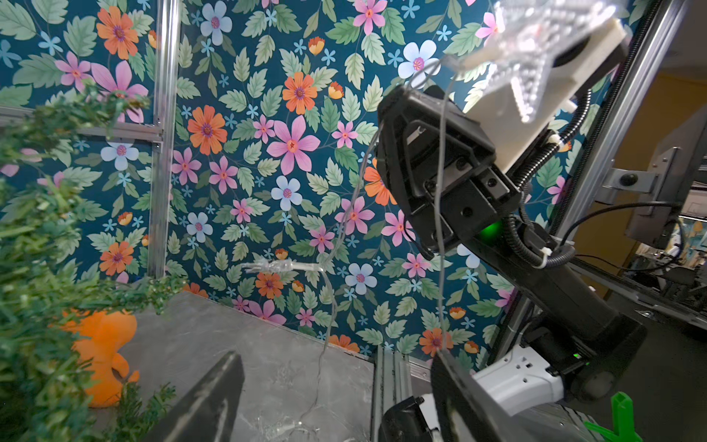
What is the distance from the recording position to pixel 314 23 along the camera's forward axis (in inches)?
22.01

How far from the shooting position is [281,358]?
0.603 meters

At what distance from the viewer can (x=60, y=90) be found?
1.503 ft

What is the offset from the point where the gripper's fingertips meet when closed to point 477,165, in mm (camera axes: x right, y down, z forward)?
(88, -85, 65)

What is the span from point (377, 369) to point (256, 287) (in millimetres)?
405

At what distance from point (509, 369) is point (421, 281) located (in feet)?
0.993

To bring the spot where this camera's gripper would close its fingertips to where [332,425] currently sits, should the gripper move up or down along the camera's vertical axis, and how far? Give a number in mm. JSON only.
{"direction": "down", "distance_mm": 325}

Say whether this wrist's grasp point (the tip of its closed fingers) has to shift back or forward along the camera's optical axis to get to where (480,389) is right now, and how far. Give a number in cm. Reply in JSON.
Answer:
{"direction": "back", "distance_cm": 2.2}

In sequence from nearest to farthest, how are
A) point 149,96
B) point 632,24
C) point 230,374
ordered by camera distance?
point 230,374, point 632,24, point 149,96

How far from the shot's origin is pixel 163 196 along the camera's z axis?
2.343 feet

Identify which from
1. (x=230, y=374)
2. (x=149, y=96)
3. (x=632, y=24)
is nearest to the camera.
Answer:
(x=230, y=374)

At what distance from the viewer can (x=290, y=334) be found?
68.3cm

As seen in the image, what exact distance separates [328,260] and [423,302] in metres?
0.276

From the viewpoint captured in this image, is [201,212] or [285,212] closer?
[285,212]

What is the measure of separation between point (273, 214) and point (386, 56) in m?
0.456

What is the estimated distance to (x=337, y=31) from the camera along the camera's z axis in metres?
0.553

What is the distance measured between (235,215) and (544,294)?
689 mm

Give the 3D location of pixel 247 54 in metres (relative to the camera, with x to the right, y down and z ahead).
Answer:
(-0.230, -0.385, 0.603)

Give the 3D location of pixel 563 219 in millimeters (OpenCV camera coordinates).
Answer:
(456, -6, 506)

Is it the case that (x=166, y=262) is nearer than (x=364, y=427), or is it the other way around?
(x=364, y=427)

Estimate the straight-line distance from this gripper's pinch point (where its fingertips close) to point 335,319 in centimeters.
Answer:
66.2

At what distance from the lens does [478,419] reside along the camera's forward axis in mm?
69

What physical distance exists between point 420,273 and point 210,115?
67.5 cm

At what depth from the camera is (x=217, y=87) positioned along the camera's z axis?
634 millimetres

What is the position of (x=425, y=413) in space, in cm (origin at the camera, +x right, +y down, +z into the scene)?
(12.6, 26.9, 37.1)

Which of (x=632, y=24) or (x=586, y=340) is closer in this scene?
(x=586, y=340)

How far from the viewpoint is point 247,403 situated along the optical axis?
0.481m
